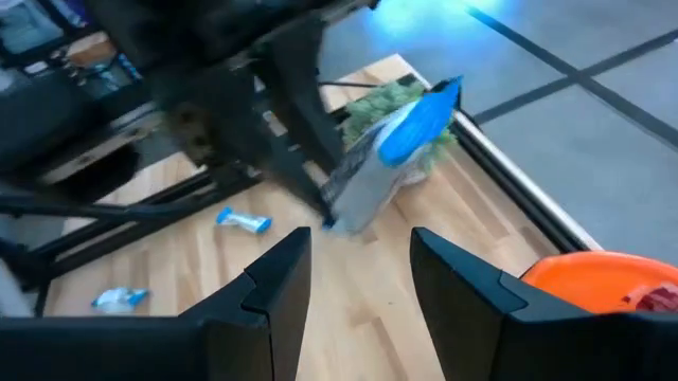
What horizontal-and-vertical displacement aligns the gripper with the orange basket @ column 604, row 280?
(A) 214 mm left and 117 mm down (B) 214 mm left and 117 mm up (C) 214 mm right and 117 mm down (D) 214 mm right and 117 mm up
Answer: C
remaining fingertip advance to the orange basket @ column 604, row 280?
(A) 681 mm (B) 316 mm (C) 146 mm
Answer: C
